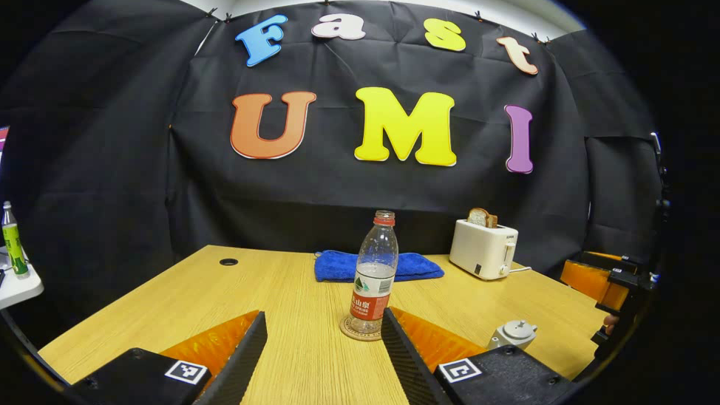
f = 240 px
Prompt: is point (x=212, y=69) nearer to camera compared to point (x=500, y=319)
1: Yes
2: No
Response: 2

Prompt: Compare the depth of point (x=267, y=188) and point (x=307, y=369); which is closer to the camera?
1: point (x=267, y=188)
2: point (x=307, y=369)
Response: 2

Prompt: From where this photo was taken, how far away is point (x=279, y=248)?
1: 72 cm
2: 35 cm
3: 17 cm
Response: 1

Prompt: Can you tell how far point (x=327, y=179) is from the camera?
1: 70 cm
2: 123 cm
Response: 1

